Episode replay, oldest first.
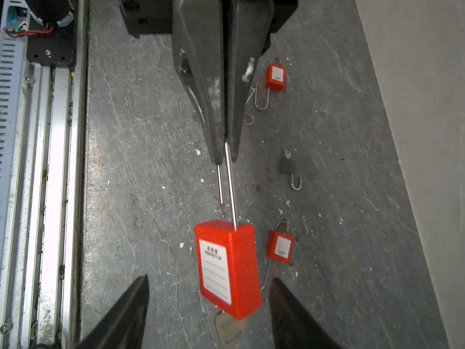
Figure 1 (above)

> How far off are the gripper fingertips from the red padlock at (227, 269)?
approximately 1.8 cm
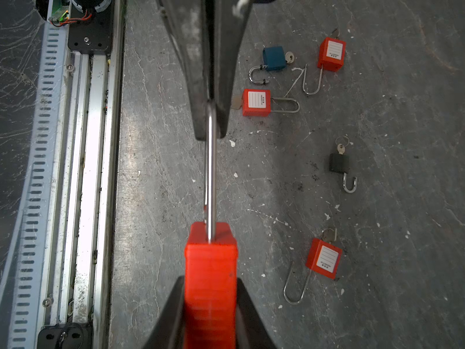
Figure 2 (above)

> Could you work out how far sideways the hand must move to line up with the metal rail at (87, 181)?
19.4 cm left
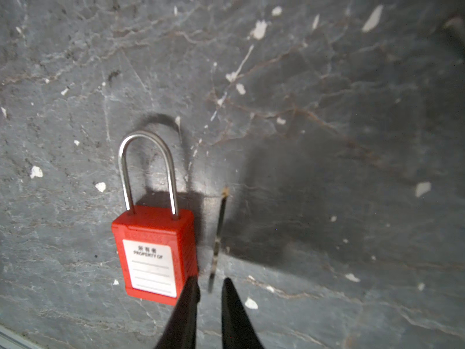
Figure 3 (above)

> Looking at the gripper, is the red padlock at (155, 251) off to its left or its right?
left
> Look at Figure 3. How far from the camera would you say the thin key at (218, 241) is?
approximately 10.9 cm
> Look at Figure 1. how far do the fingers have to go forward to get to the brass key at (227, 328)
approximately 12.3 cm
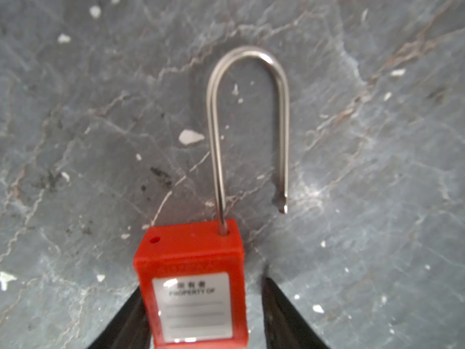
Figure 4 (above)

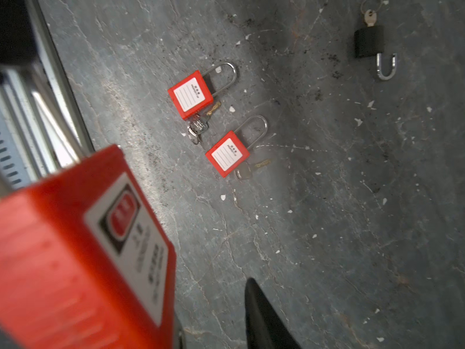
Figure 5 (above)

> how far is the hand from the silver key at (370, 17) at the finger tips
approximately 33.1 cm
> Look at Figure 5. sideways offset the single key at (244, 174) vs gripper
5.1 cm right
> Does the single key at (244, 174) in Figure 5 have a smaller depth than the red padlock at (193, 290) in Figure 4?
no
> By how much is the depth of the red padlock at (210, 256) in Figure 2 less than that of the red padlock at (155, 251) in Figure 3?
2.1 cm
